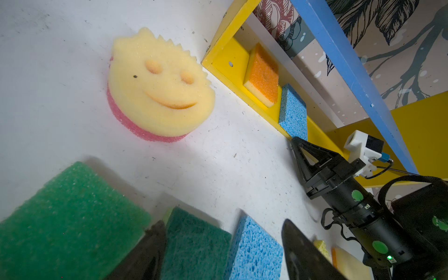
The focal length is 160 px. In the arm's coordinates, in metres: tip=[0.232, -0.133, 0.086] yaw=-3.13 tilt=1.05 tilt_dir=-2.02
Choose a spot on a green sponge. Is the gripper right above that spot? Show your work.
Green sponge: pixel (194, 242)
Where the gripper would land: (178, 223)
Gap right in the picture ≈ 0.016 m
Gap up in the picture ≈ -0.015 m
Picture right, in the arm's axes = (cos(yaw), sin(yaw)) = (cos(-3.13), sin(-3.13)) = (-1.000, -0.012)
Picture up, in the arm's axes = (-sin(yaw), cos(yaw)) = (0.012, -1.000)
Move = gap right × picture right + gap up × picture up = 0.016 × (-1.000, -0.012) + (-0.015) × (0.012, -1.000) = (-0.016, 0.015) m
New position = tip + move = (0.232, -0.133) + (-0.016, 0.015) = (0.216, -0.118) m
Length of the move = √((-0.016)² + 0.015²) = 0.022 m
Lined up (within 0.02 m)? 0.022 ≥ 0.02, so no
